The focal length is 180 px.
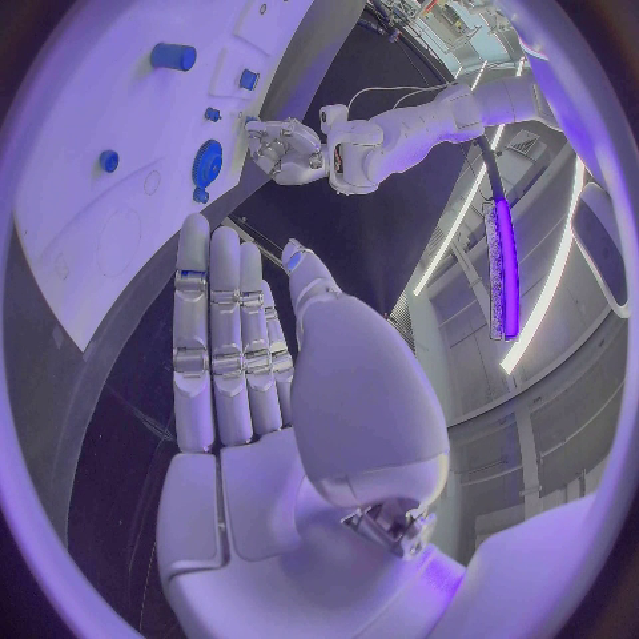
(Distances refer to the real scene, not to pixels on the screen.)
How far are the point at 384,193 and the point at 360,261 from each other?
0.417m

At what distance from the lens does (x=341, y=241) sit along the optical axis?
116.1 centimetres

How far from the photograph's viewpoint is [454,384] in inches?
83.47

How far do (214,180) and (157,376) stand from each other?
65.2cm

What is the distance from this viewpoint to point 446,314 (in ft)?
8.199

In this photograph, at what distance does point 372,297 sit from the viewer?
1392mm

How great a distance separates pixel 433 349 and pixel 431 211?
64.71 inches

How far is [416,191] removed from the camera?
1.003 meters

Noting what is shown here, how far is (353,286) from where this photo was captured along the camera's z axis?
1331mm

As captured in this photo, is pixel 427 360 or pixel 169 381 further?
pixel 427 360

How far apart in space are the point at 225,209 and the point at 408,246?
4.124ft

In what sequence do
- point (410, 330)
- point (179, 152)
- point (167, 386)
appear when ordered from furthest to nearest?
point (410, 330), point (167, 386), point (179, 152)

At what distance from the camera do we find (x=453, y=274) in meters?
2.533

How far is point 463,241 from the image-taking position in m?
2.555

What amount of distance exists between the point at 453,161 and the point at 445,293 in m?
2.234

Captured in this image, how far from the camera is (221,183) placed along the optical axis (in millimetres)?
292

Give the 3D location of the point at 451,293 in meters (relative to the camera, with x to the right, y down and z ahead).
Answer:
(2.360, -0.345, 2.503)

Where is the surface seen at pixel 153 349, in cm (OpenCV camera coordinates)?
(-65.4, 10.1, 55.5)

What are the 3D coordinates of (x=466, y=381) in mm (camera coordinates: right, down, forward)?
(2217, 726, 1968)

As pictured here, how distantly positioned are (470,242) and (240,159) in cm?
382.1

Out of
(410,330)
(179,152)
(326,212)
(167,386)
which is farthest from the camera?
(410,330)

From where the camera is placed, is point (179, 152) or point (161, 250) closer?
point (179, 152)

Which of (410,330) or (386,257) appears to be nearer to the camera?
(386,257)
